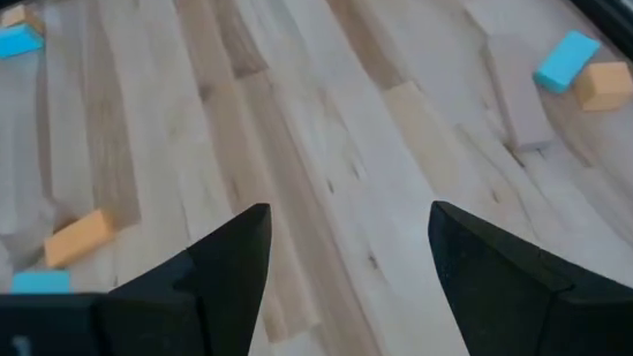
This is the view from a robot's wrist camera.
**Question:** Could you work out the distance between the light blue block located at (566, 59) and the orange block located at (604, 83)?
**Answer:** 4.4cm

